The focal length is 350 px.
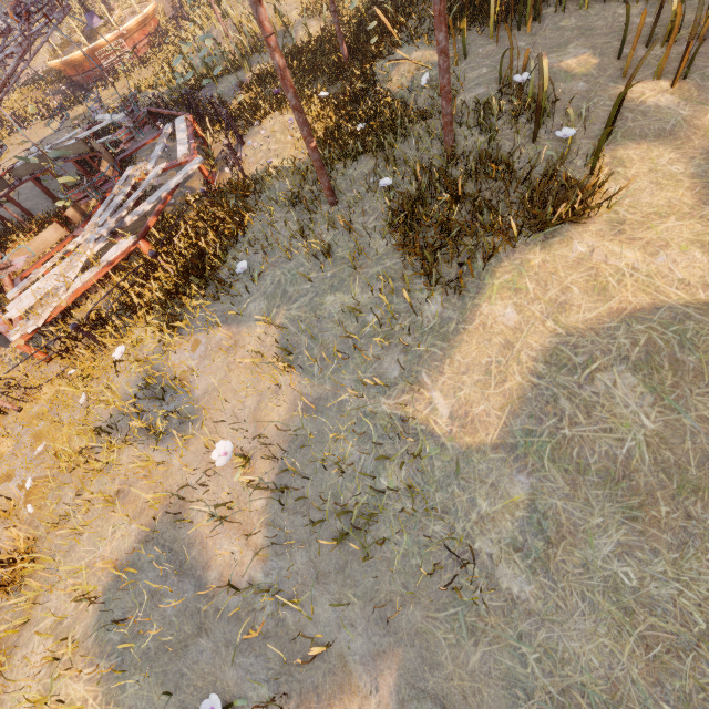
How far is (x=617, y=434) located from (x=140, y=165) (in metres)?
12.2

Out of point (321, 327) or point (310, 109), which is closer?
point (321, 327)

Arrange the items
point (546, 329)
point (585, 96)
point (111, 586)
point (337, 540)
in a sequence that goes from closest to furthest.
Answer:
point (337, 540) → point (546, 329) → point (111, 586) → point (585, 96)

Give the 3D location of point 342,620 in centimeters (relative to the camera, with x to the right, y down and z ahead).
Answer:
(-12, 264, 351)

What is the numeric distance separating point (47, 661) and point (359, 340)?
4.92 metres

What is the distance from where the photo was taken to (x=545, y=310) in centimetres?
416

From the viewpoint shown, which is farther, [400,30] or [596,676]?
[400,30]

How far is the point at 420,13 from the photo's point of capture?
8.61 meters

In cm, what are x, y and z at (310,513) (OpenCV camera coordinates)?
(-51, 186, 414)

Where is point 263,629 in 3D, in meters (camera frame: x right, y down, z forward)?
(-0.96, 2.91, 3.74)

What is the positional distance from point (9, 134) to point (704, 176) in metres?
31.3

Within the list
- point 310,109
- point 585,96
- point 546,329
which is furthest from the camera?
point 310,109

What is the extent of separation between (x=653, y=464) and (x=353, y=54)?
13.4 meters

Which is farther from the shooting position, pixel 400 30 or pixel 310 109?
pixel 310 109

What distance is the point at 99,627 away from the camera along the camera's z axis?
4.13m

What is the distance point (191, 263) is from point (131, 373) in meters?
2.43

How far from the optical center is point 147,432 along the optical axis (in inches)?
205

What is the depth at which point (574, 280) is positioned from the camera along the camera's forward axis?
423 cm

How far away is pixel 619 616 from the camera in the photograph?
2.75 meters

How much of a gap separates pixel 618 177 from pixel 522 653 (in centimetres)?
566

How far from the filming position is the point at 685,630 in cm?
258

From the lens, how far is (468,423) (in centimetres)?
388

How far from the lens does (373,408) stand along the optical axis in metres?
4.37
